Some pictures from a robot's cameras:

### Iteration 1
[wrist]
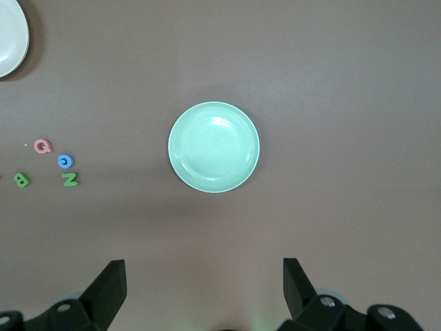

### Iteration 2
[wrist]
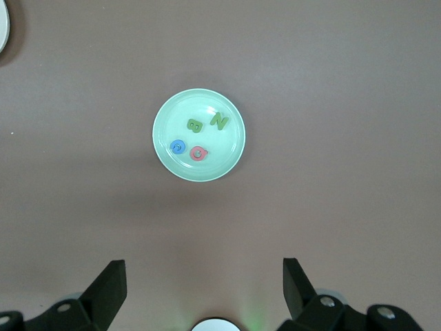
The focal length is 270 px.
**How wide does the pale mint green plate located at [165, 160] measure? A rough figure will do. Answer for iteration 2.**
20 centimetres

